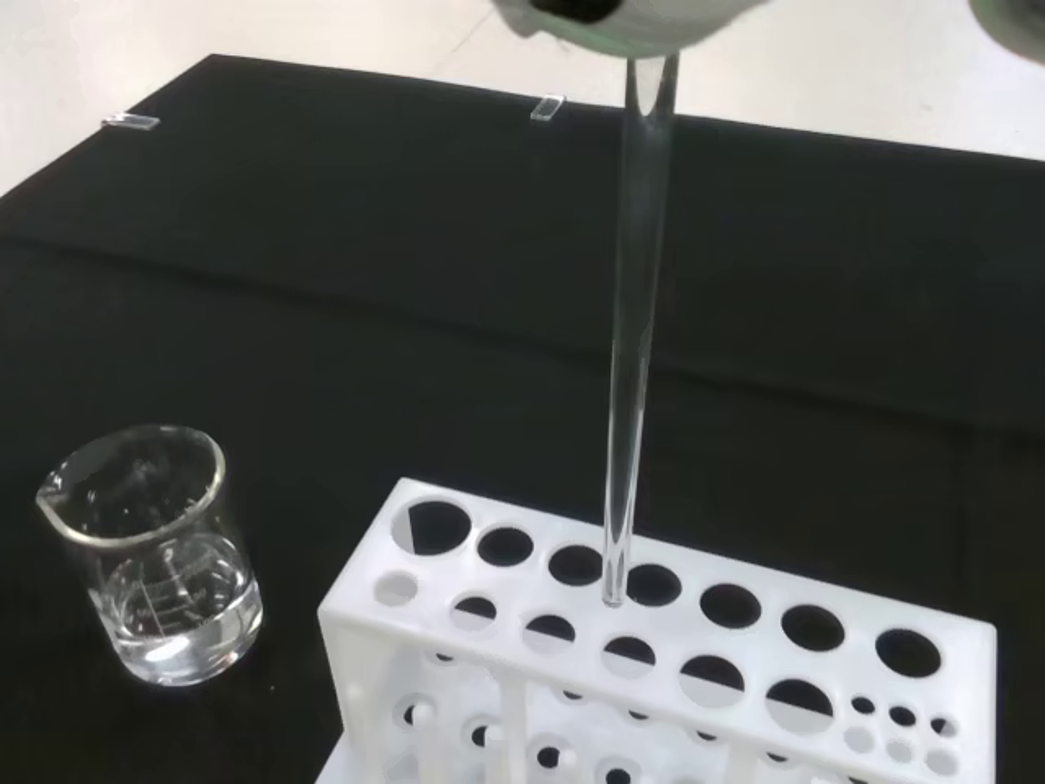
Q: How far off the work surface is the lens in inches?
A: 14.9in
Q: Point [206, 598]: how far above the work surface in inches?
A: 1.8in
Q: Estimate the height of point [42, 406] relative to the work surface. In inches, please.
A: 0.0in
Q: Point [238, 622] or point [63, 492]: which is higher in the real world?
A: Point [63, 492]
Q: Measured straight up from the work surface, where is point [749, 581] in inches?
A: 3.5in
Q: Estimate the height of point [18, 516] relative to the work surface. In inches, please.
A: 0.0in
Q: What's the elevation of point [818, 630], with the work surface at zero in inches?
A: 1.8in
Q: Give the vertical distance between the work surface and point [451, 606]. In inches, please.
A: 3.4in
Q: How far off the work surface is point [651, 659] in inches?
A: 3.2in
